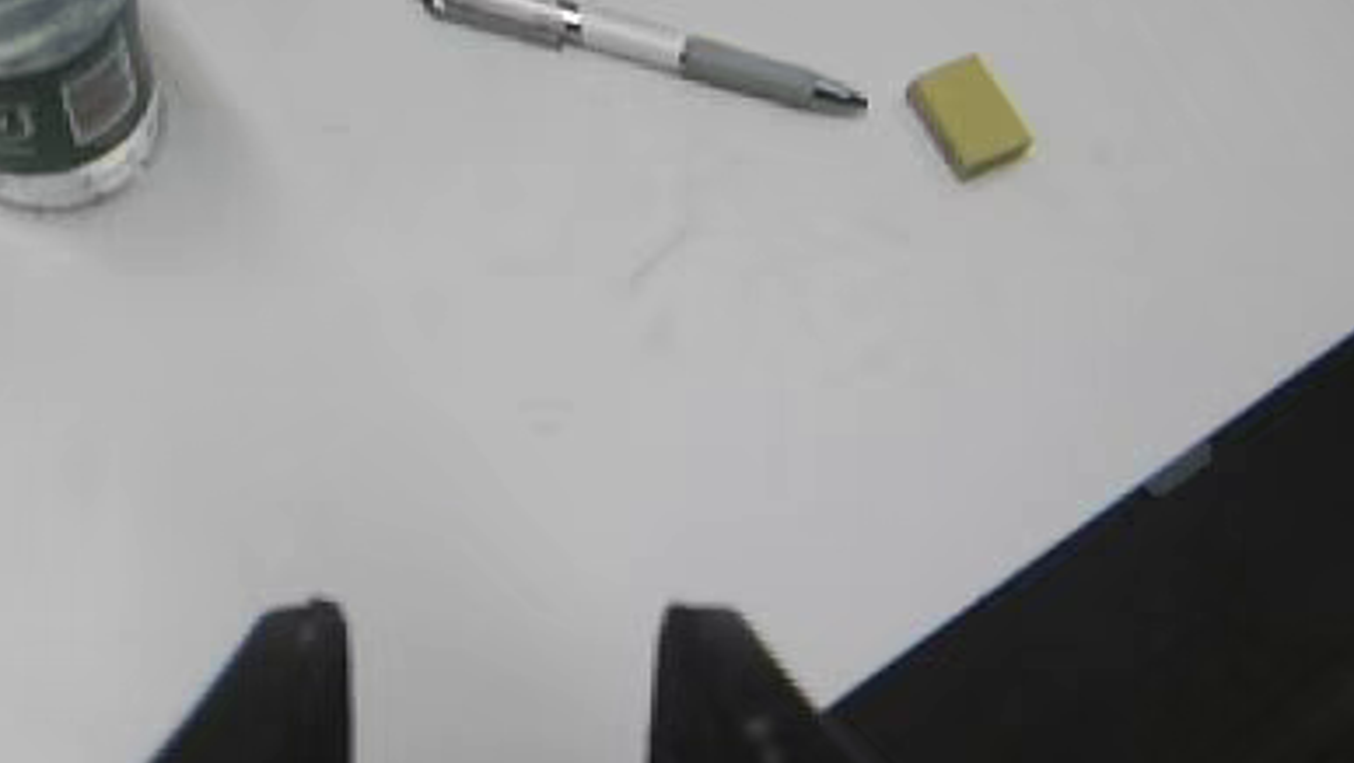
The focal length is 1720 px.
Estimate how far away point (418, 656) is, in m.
0.432
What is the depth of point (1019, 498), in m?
0.458
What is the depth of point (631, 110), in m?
0.502
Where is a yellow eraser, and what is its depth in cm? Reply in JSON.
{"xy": [963, 103], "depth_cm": 49.5}
